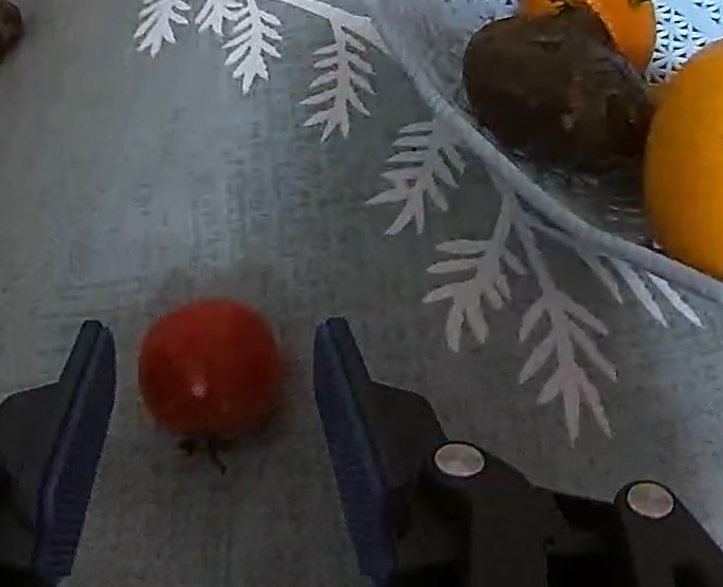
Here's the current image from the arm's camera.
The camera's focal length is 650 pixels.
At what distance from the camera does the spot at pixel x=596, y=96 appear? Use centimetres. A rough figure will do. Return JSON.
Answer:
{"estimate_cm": 12}
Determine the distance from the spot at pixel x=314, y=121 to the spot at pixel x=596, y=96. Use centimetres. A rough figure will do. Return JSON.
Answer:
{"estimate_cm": 8}
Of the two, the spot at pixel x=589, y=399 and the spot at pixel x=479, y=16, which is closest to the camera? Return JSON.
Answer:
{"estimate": "spot at pixel x=589, y=399"}
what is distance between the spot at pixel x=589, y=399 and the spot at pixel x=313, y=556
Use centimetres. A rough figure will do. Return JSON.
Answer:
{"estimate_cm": 6}
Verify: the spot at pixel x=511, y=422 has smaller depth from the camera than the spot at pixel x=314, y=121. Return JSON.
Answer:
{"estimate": true}
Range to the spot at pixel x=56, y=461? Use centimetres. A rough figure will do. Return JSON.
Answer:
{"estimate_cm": 8}
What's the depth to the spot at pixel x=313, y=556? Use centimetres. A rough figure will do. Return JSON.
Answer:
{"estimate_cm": 12}
